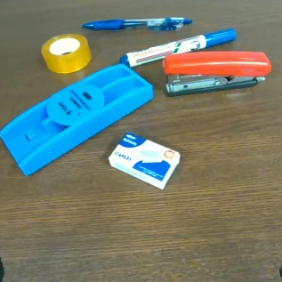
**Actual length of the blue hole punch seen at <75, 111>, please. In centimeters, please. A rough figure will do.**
About 14 centimeters.

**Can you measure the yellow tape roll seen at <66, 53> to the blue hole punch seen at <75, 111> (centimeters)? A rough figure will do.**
About 12 centimeters.

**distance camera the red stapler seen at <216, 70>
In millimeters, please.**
About 273 millimeters.

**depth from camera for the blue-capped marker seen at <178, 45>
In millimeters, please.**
About 325 millimeters.

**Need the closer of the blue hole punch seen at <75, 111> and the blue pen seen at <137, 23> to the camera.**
The blue hole punch.

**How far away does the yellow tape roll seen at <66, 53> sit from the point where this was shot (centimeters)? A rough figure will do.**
About 34 centimeters.

